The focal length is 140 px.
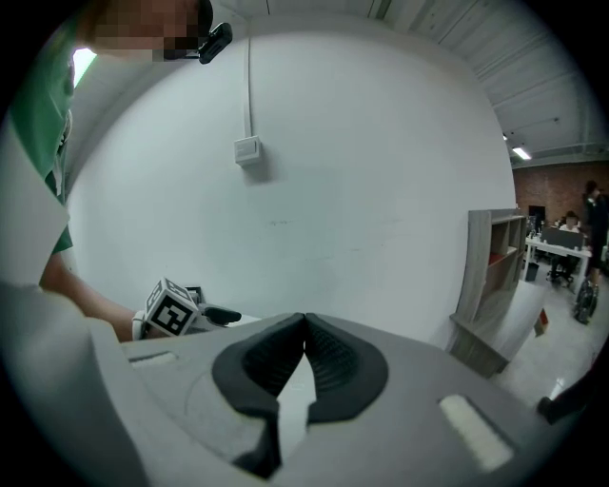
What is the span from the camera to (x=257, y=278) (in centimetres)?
52.7

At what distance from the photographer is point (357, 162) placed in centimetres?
47.2

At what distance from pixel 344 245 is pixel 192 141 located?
2.527 feet

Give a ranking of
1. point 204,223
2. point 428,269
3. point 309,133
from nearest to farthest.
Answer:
point 309,133, point 204,223, point 428,269

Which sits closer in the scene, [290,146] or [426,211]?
[290,146]

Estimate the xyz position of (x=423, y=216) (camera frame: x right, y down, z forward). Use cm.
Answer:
(50.1, -10.9, 50.4)

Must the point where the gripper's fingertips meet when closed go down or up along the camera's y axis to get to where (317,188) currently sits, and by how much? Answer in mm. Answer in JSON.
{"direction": "up", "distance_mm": 240}

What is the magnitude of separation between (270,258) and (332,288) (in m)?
0.26

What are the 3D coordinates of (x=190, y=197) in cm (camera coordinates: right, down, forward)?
(-46.6, -18.2, 47.8)

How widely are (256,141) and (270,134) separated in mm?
78

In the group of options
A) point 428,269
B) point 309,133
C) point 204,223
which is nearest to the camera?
point 309,133

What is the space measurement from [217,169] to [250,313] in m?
0.59

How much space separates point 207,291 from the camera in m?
0.53

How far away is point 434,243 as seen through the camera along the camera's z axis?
0.52 m

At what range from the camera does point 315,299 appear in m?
0.54

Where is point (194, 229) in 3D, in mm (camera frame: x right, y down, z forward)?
(-451, -50, 497)

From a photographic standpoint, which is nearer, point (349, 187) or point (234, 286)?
point (349, 187)

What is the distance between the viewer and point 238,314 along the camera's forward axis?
0.32 meters

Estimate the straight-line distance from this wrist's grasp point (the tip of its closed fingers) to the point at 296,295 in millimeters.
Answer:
460

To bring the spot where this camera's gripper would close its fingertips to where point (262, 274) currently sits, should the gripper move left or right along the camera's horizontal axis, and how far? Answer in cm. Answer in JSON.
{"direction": "left", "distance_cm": 15.8}

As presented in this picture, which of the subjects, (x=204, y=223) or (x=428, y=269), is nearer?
(x=204, y=223)

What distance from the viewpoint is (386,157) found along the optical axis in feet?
1.54

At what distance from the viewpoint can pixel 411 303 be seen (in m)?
0.56

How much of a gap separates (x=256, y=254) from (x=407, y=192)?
2.103ft

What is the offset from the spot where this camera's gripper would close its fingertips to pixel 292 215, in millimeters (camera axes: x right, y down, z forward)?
(-39, -147, 390)

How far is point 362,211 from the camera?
1.637 ft

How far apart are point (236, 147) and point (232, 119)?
0.18 m
